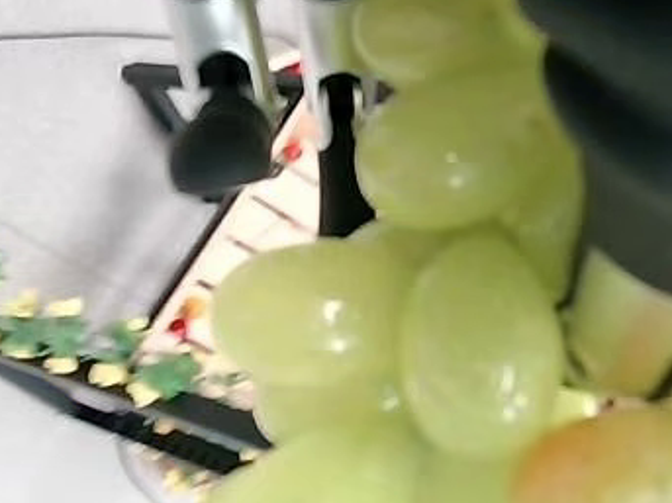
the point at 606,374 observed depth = 3.0 inches
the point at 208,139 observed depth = 5.2 inches
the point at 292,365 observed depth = 3.5 inches
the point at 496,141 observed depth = 3.4 inches
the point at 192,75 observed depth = 5.6 inches
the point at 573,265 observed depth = 3.2 inches
